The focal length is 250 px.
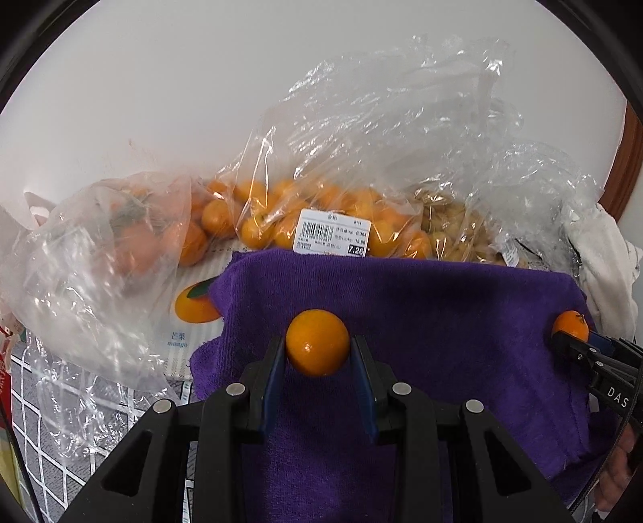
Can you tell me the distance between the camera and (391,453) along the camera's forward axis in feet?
0.36

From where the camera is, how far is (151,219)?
0.16 meters

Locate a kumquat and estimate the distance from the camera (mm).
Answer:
[317, 341], 107 mm

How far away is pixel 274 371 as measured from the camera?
8.9cm

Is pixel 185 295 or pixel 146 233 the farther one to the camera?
pixel 185 295

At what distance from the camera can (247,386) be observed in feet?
0.26

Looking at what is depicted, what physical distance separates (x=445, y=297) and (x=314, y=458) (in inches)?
5.51

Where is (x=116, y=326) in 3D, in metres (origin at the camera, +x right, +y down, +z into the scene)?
(-0.134, 0.031, 0.122)

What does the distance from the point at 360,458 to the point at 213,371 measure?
0.304ft

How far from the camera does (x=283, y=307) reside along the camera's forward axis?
0.15 meters

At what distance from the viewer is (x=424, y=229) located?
21.0 centimetres

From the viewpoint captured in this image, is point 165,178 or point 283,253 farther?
point 165,178

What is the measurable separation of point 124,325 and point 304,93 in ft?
0.70

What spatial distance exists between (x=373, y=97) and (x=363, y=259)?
14.0cm

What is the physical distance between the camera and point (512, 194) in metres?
0.20

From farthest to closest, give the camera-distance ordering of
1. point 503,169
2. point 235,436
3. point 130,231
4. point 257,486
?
point 503,169
point 130,231
point 257,486
point 235,436

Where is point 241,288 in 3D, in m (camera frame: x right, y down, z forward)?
(-0.044, 0.005, 0.140)

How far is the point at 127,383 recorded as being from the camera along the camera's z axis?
0.398ft
